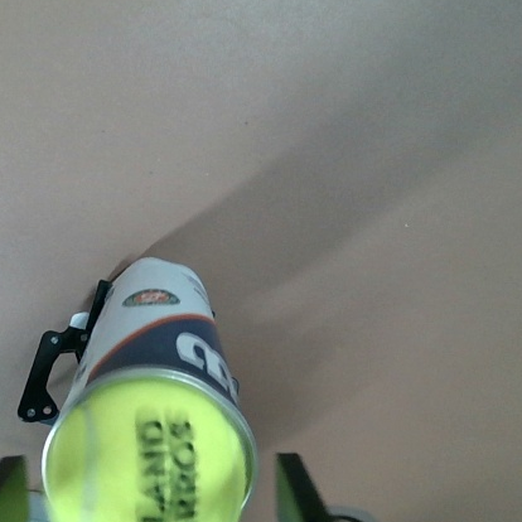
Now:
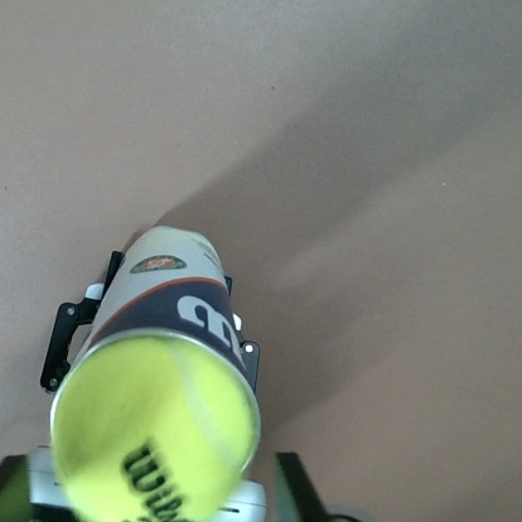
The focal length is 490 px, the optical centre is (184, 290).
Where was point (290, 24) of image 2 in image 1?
[266, 63]
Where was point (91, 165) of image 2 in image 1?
[61, 188]
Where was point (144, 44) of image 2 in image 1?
[120, 72]
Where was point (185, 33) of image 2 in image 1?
[163, 64]
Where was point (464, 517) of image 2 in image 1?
out of view
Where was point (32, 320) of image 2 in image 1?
out of view
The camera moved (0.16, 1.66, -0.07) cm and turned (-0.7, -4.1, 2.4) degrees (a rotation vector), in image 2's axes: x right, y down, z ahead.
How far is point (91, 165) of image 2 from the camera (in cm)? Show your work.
Same point in image 1: (61, 188)
Lens distortion: small
Corrected for the turn = (61, 188) rotated by (0.7, 4.1, -2.4) degrees = (93, 188)
Disparity in y = 188 - 165 = 23 px
Pixels from centre = 188 - 290 = -102 px
Depth = (focal length × move down - pixels from centre × move ahead) / disparity = (490 × 1.66 - (-102) × (-0.07)) / 23 = (813.4 - 7.14) / 23 = 806.26 / 23 = 35.1 cm
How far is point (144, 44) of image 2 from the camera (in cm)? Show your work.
Same point in image 1: (120, 72)
Lens distortion: small
Corrected for the turn = (120, 72) rotated by (0.7, 4.1, -2.4) degrees = (146, 69)
Disparity in y = 69 - 44 = 25 px
Pixels from centre = 69 - 290 = -221 px
Depth = (focal length × move down - pixels from centre × move ahead) / disparity = (490 × 1.66 - (-221) × (-0.07)) / 25 = (813.4 - 15.47) / 25 = 797.93 / 25 = 31.9 cm
